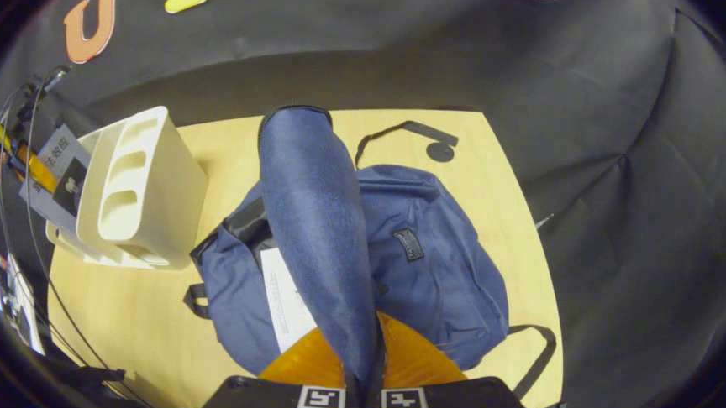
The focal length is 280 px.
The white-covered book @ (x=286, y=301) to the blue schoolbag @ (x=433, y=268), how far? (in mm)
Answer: 189 millimetres
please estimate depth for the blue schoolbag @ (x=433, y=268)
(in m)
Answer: 0.335 metres
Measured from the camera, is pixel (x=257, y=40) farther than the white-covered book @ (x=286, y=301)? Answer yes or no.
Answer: yes
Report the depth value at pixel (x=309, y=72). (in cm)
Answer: 47.9 centimetres
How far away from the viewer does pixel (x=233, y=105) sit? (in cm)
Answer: 55.0 centimetres
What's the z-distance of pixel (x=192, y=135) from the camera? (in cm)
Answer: 57.6 centimetres
